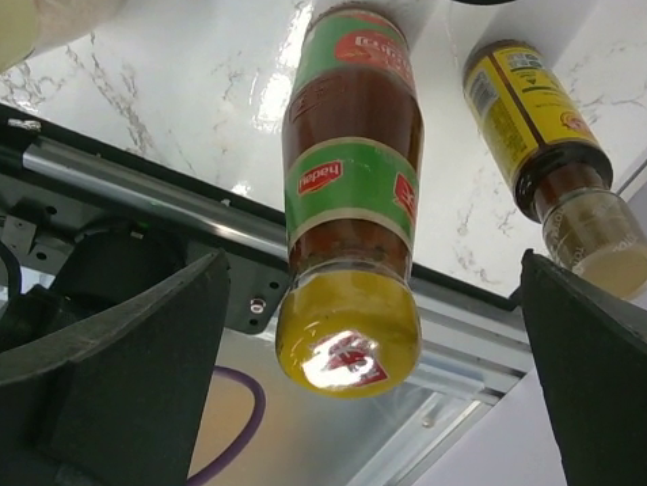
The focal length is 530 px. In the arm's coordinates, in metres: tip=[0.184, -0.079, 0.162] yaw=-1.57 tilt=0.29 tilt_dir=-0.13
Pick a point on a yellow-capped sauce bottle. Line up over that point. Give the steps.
Yellow-capped sauce bottle: at (347, 326)
Spot straight below the gripper: (373, 266)
Gap right in the picture: about -0.007 m
Gap up in the picture: about 0.013 m (measured parallel to the ground, though from here the point appears below the landing spot)
Picture right, in the arm's axes = (cos(yaw), sin(yaw)) = (cos(-1.57), sin(-1.57)) = (0.001, -1.000)
Picture up, in the arm's axes = (-sin(yaw), cos(yaw)) = (1.000, 0.001)
Move = gap right * picture right + gap up * picture up = -0.007 * (0.001, -1.000) + 0.013 * (1.000, 0.001) = (0.013, 0.007) m
Goal = tip + move = (0.184, -0.079) + (0.013, 0.007) = (0.197, -0.072) m
Distance to move = sqrt(0.013^2 + 0.007^2) = 0.015 m
Lined up before the move (within 0.02 m)? 0.015 < 0.02, so yes
